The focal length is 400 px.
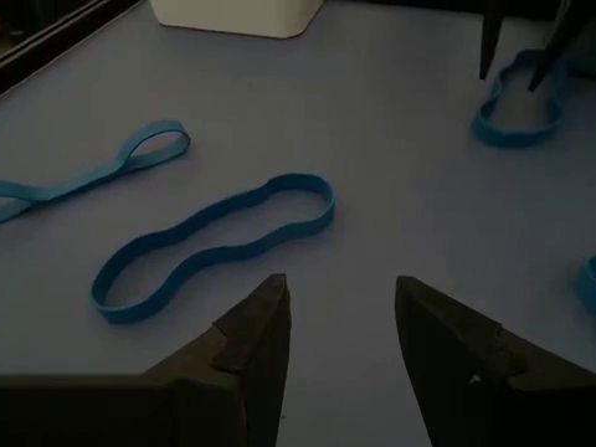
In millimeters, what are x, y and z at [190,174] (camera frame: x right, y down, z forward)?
(-78, -36, 296)

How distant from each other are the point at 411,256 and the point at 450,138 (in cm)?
12.4

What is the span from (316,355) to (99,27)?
473 millimetres

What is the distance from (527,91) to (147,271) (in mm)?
347

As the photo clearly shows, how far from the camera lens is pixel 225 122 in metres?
0.338

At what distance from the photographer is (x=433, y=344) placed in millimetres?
80

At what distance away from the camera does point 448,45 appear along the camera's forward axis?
41.6cm

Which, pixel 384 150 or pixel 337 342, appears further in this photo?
pixel 384 150

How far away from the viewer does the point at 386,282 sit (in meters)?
0.227

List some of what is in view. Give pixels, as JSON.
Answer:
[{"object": "longer blue band", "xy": [214, 239]}]

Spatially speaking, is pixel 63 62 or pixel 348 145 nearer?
pixel 348 145

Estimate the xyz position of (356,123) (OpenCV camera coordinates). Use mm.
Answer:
(48, -82, 329)

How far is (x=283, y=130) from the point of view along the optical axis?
1.071ft

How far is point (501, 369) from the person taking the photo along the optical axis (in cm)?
6.0

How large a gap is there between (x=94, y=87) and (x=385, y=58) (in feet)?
0.930

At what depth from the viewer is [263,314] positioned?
0.080 m

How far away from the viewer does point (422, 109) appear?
1.110ft
